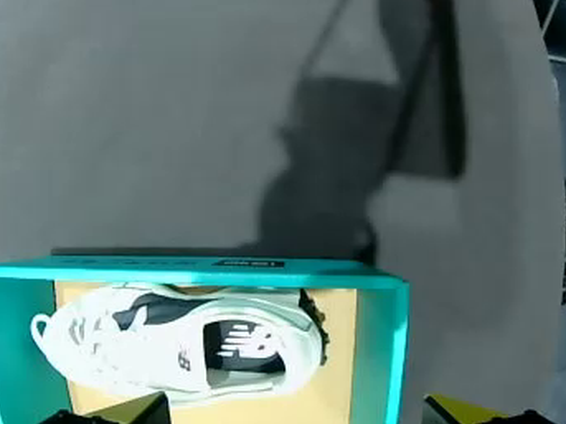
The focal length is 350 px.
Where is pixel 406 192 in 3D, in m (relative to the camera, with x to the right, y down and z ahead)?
(0.129, -0.024, 0.353)

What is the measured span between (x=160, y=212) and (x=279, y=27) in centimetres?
24.9

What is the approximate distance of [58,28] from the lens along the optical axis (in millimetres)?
387

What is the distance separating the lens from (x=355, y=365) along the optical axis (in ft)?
1.078

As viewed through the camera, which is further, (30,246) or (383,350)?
(30,246)

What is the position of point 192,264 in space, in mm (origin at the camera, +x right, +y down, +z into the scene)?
(-72, 40, 267)

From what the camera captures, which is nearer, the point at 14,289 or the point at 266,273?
the point at 266,273

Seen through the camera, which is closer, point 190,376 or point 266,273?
point 266,273

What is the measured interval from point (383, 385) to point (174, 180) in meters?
0.284

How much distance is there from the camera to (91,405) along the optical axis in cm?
34.1

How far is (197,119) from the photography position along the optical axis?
1.201 ft

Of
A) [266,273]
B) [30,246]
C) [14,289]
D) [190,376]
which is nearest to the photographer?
[266,273]

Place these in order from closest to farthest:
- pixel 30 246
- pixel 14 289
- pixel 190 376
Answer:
pixel 190 376, pixel 14 289, pixel 30 246

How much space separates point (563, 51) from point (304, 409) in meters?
1.778

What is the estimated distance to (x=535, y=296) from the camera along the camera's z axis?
1.115ft

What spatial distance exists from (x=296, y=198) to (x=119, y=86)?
0.256 metres

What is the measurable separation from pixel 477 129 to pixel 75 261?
0.445 meters

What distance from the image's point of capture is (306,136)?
0.361 metres

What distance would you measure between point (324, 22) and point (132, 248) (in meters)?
0.336

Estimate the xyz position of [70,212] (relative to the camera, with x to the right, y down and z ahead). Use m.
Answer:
(-0.255, -0.010, 0.365)

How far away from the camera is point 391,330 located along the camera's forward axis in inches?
8.79

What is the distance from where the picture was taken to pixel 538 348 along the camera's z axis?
0.335 metres

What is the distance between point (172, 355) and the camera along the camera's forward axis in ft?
0.805
